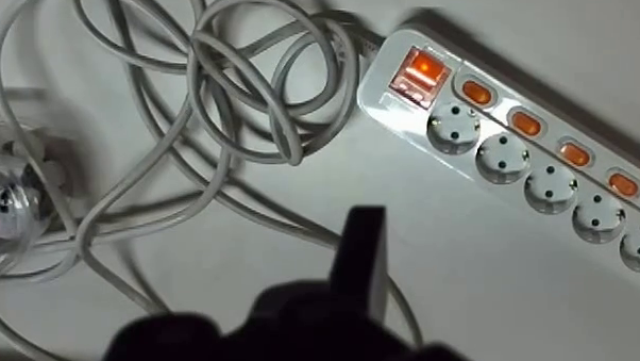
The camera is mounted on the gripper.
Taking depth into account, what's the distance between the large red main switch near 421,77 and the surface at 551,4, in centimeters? About 10.9 centimeters, straight-line.
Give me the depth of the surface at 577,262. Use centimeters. It's 60.2 centimeters away.
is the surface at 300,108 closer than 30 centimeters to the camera no
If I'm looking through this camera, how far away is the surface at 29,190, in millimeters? 644 millimeters, roughly.
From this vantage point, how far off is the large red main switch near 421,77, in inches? About 21.6 inches from the camera.
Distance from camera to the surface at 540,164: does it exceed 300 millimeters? yes
